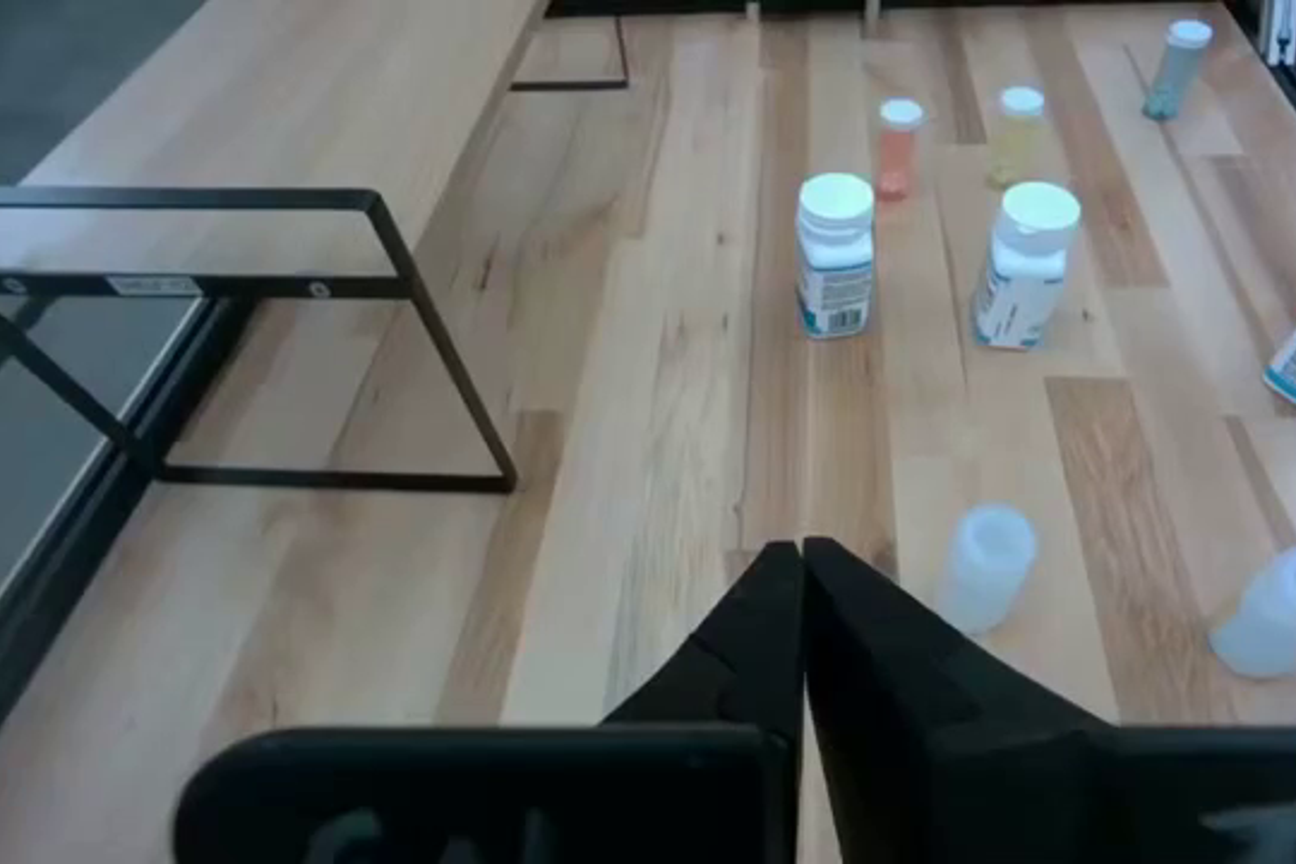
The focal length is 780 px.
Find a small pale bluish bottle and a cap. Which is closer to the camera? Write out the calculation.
Small pale bluish bottle: at (1174, 61), depth: about 54.2 cm
Cap: at (1040, 207), depth: about 39.2 cm
Comparison: 39.2 < 54.2
Answer: cap
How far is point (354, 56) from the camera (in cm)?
39.1
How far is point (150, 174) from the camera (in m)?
0.34
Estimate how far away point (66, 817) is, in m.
0.32
